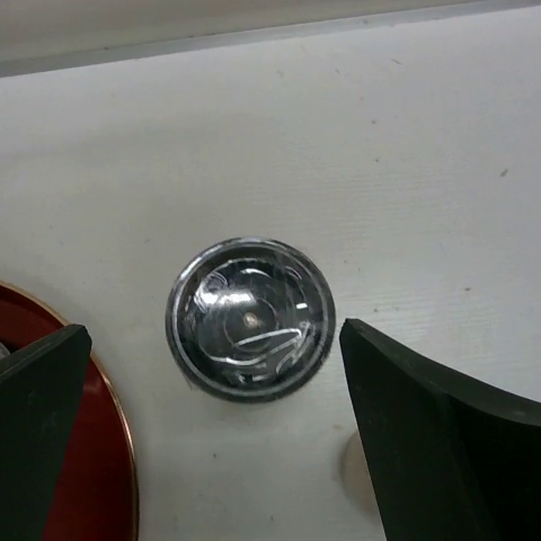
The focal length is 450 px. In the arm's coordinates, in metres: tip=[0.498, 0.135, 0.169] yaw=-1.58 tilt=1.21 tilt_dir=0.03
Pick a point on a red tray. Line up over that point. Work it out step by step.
Red tray: at (95, 506)
Spot straight below the gripper: (218, 338)
Error right in the image ≈ -0.094 m
Error up in the image ≈ -0.075 m
Image right, in the arm's axes = (cos(yaw), sin(yaw)) = (cos(-1.58), sin(-1.58)) = (-0.009, -1.000)
Image up, in the arm's axes = (-sin(yaw), cos(yaw)) = (1.000, -0.009)
Move = error right × image right + error up × image up = -0.094 × (-0.009, -1.000) + (-0.075) × (1.000, -0.009) = (-0.074, 0.095) m
Target = tip + move = (0.498, 0.135) + (-0.074, 0.095) = (0.424, 0.230) m
Length of the move = √((-0.074)² + 0.095²) = 0.120 m
Lined up to begin with (within 0.02 m)? 0.120 ≥ 0.02, so no
